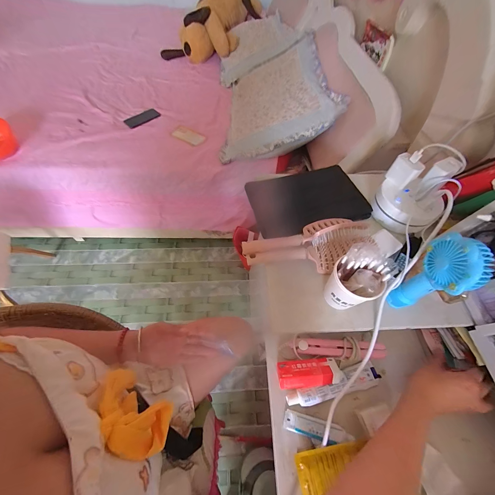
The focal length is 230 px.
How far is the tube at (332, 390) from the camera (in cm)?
40.8
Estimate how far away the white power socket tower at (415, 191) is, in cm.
46.3
